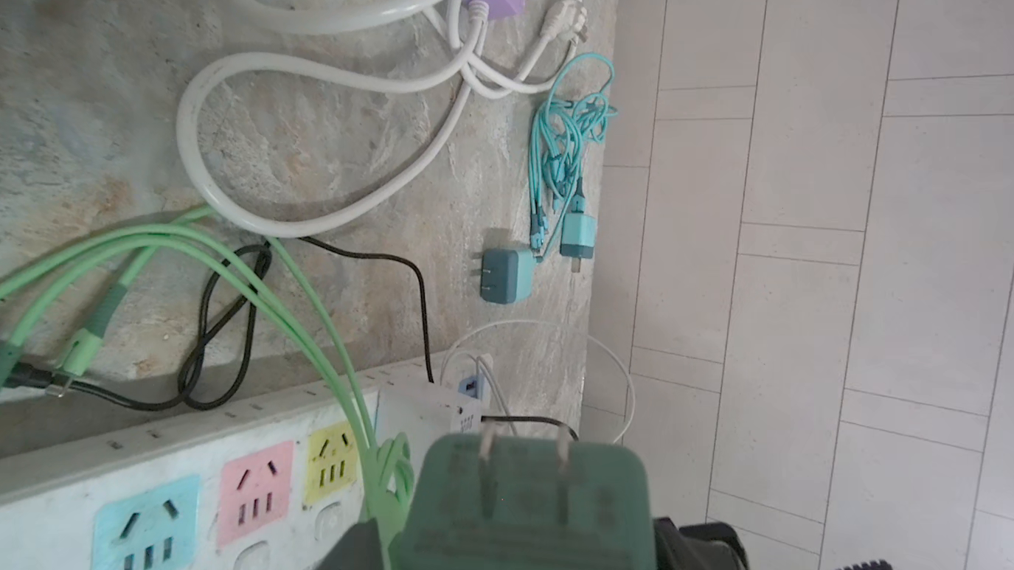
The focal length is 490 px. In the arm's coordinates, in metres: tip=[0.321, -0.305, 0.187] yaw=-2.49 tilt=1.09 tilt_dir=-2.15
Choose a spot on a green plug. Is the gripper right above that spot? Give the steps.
Green plug: pixel (528, 529)
Spot straight below the gripper: (77, 380)
Offset right in the image ~ -0.009 m (measured parallel to the ground, though from here the point appears right of the landing spot)
Offset up in the image ~ 0.013 m (measured parallel to the ground, though from here the point appears below the landing spot)
Image right, in the arm's axes = (cos(yaw), sin(yaw)) = (cos(-2.49), sin(-2.49)) = (-0.795, -0.606)
Image up, in the arm's axes = (-sin(yaw), cos(yaw)) = (0.606, -0.795)
Move = offset right * image right + offset up * image up = -0.009 * (-0.795, -0.606) + 0.013 * (0.606, -0.795) = (0.015, -0.005) m
Target = tip + move = (0.321, -0.305) + (0.015, -0.005) = (0.336, -0.310) m
Length of the move = sqrt(0.015**2 + (-0.005)**2) = 0.016 m
Lined up (within 0.02 m)? 0.016 < 0.02, so yes
